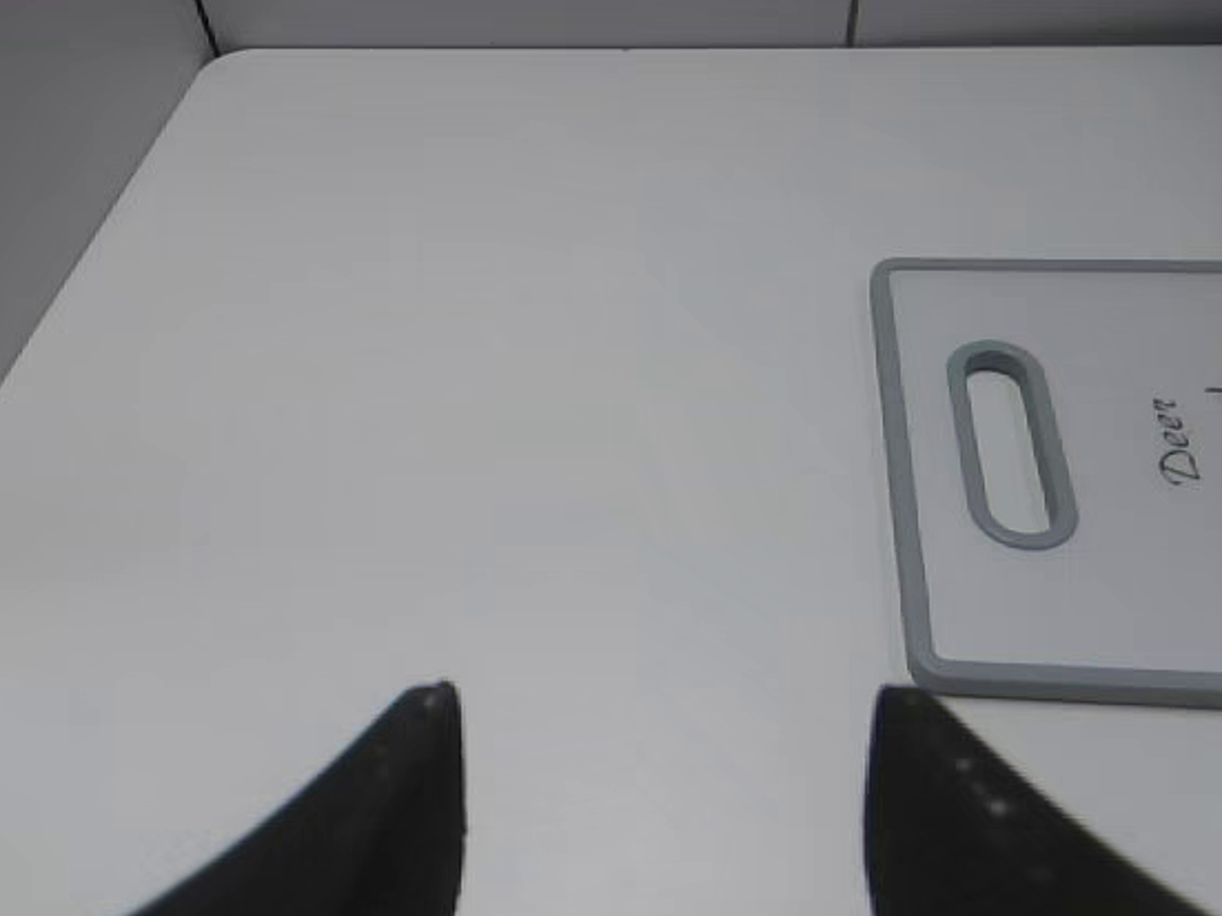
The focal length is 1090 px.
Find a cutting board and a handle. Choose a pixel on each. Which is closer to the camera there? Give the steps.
Cutting board: at (1176, 575), depth ≈ 39.7 cm
Handle: at (983, 355), depth ≈ 47.5 cm
Compare the depths: 39.7 < 47.5
Answer: cutting board
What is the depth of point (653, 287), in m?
0.524
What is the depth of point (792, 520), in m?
0.429
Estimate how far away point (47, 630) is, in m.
0.410
